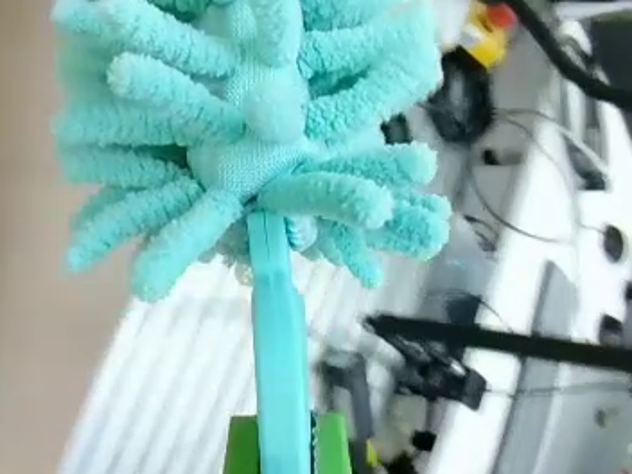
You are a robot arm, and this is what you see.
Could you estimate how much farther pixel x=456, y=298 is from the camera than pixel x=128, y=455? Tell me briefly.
The gap is 30 cm.
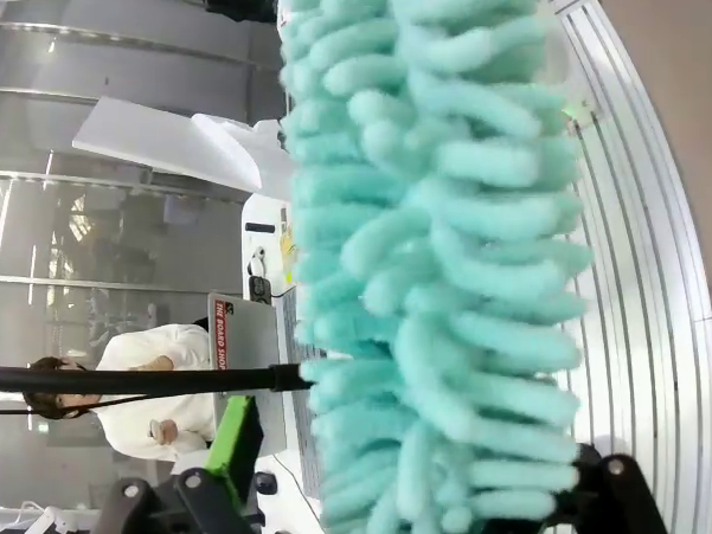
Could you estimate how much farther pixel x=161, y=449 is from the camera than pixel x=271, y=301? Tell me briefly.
The gap is 28 cm.
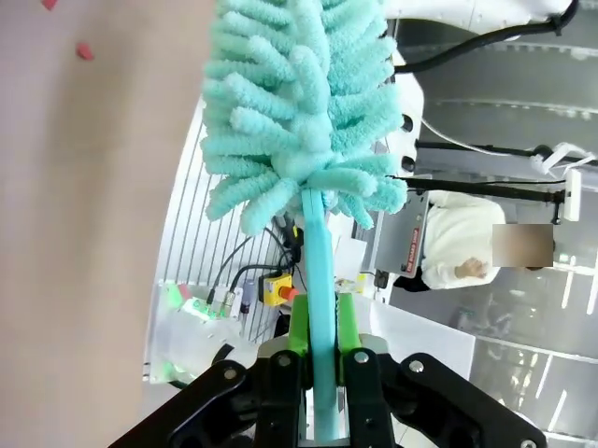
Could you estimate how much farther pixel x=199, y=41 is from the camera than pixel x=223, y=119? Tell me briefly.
The gap is 36 cm.
